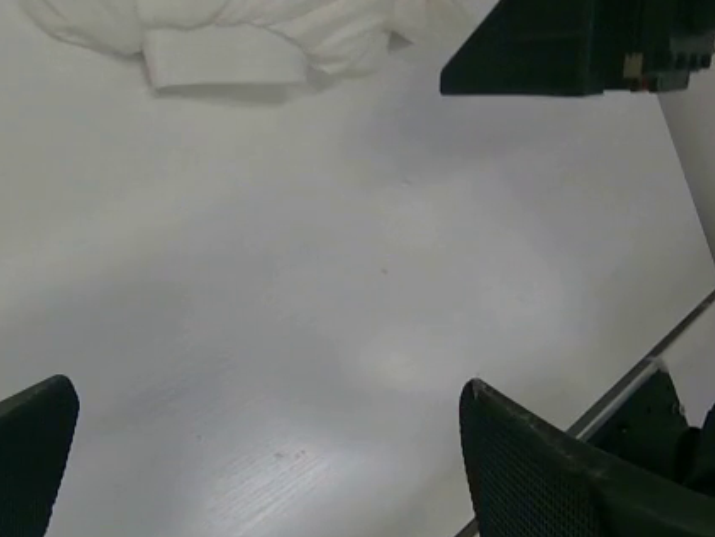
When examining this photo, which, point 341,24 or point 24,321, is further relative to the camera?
point 341,24

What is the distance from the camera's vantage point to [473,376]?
50.9 cm

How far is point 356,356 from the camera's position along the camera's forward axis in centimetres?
44.7

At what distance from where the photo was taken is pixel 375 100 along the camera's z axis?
0.490 m

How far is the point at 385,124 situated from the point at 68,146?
0.228 meters

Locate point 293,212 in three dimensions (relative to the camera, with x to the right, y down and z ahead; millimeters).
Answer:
(-42, -36, 434)

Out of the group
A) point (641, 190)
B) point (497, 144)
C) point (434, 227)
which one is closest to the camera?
point (434, 227)

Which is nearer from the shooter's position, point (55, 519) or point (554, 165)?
point (55, 519)

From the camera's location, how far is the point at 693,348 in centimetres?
68.7

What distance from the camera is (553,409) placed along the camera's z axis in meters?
0.556

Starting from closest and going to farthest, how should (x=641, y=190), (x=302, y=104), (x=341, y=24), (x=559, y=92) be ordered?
(x=559, y=92)
(x=341, y=24)
(x=302, y=104)
(x=641, y=190)

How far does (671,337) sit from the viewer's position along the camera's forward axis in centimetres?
67.5

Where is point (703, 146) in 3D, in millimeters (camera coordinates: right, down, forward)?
(358, -125, 738)

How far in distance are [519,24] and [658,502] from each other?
0.827ft

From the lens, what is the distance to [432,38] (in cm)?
53.5

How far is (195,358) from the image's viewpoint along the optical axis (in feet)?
1.237

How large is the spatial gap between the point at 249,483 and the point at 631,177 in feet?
1.589

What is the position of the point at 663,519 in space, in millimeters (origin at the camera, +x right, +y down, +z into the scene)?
(35, 29, 77)

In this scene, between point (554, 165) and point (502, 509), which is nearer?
point (502, 509)

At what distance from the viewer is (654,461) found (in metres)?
0.545

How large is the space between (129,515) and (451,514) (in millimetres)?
238

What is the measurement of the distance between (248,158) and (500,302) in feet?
0.779

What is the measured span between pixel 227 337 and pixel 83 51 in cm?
18.1
